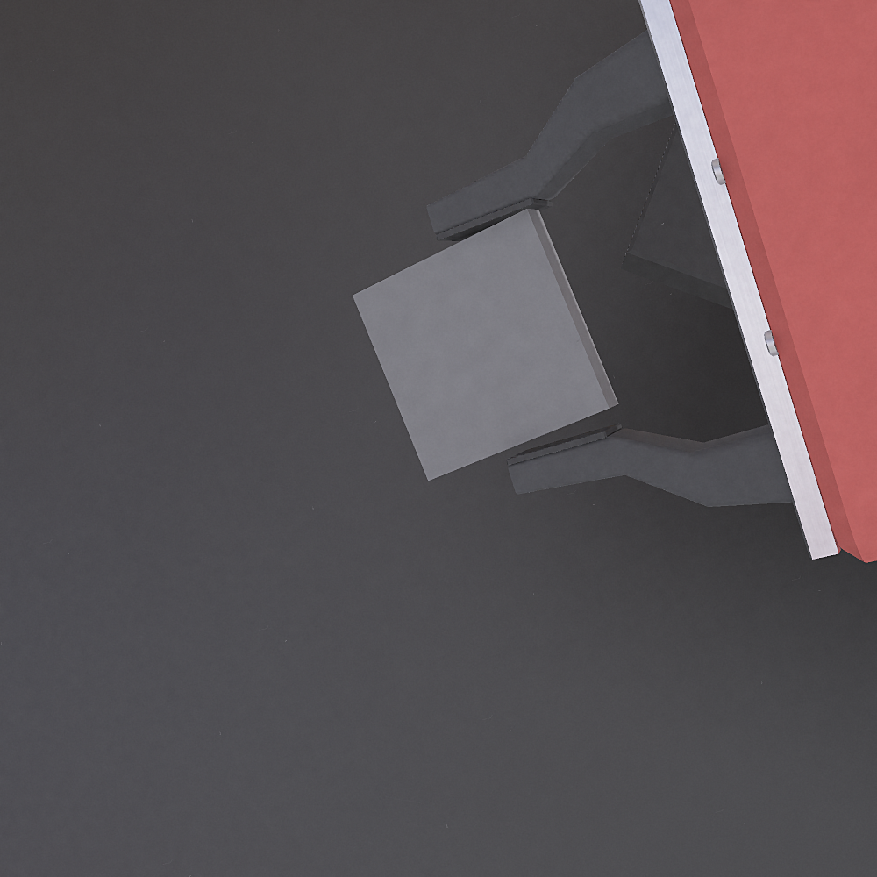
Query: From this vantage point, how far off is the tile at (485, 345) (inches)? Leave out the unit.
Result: 9.9
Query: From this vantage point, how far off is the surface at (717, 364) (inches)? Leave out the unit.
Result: 48.9
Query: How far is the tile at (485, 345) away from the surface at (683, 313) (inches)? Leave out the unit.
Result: 40.9
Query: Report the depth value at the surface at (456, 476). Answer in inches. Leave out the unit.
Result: 48.2
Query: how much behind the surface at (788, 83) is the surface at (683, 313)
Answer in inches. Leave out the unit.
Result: 41.1
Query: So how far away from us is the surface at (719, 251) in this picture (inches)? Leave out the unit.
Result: 8.8
